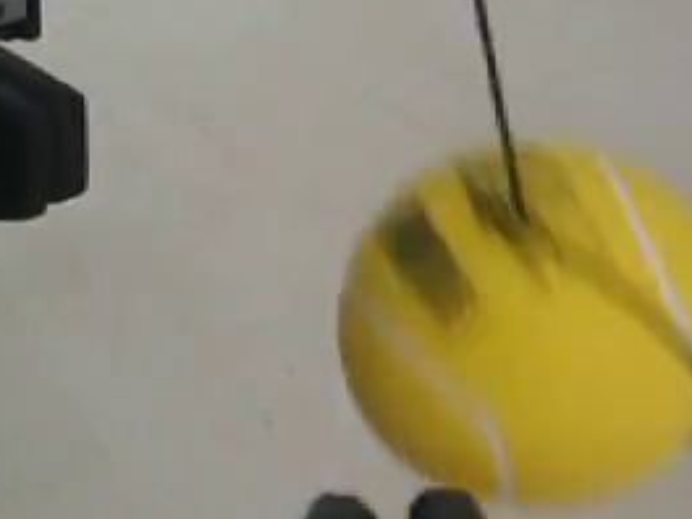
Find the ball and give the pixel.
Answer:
(536, 323)

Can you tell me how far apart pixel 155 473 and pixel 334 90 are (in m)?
0.279

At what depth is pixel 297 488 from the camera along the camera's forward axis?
1.296 ft

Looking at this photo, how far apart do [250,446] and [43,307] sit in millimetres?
137

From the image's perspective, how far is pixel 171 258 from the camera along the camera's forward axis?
0.530 m

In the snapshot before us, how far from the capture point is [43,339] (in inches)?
19.53

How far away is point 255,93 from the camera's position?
25.88 inches

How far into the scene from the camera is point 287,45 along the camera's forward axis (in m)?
0.705

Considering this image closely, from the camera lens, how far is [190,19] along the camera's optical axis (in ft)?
2.504

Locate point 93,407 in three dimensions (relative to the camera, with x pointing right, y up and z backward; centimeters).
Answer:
(-8.7, -5.1, -45.2)

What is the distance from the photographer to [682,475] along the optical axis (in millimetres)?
369

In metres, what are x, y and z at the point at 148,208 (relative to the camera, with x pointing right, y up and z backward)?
(-0.087, 0.023, -0.572)

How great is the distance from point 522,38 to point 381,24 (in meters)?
0.089

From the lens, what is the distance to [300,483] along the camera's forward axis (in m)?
0.397
